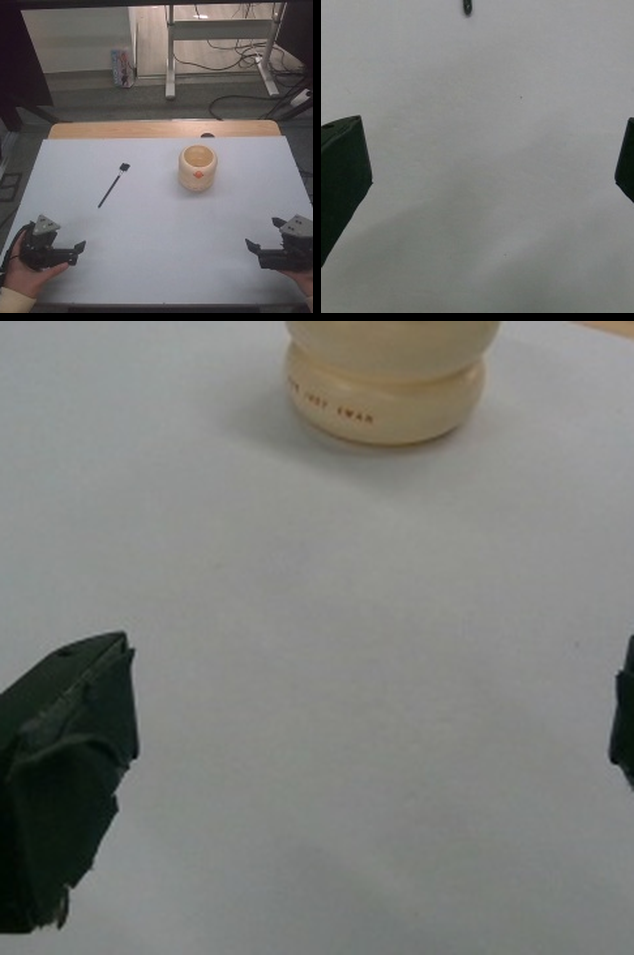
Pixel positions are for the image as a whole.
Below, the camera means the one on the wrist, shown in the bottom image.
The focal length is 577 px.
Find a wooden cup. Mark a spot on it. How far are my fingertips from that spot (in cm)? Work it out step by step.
Where the fingertips would meet: at (364, 670), depth ≈ 11.2 cm
Wooden cup: at (389, 382), depth ≈ 25.6 cm
Ahead = object depth − fingertip depth = 25.6 − 11.2 = 14.4 cm
Right of the fingertips ≈ 2.3 cm
Down from the fingertips ≈ -12.0 cm
Total distance = √(ahead² + right² + down²) = √(14.4² + 2.3² + (-12.0)²) = 18.9 cm
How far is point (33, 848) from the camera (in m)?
0.07
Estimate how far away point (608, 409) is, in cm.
30.9
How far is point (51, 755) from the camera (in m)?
0.07
